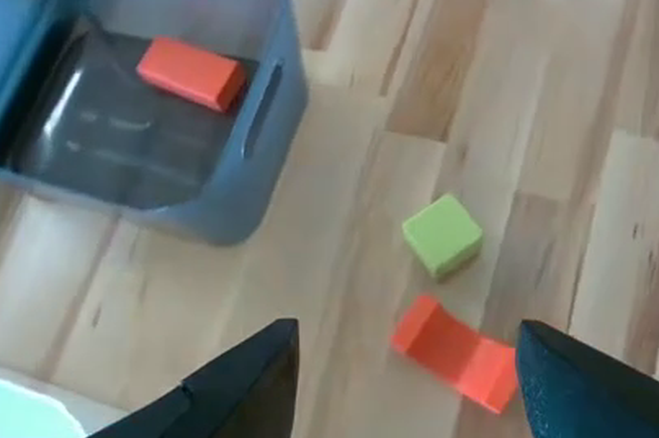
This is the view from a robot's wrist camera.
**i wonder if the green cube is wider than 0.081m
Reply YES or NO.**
NO

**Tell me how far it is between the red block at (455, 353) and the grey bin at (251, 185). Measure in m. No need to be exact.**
0.13m

